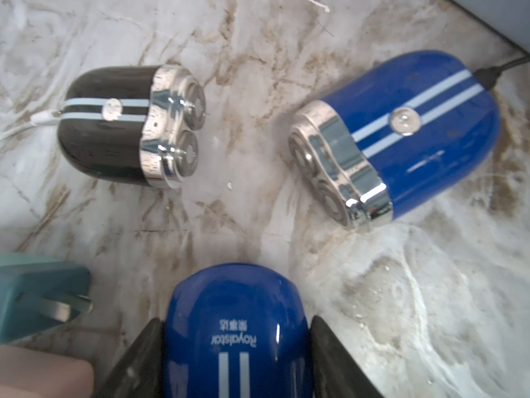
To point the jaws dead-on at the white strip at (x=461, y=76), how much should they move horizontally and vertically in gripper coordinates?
right: 84 mm, up: 86 mm
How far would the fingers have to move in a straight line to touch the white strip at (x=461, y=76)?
126 mm
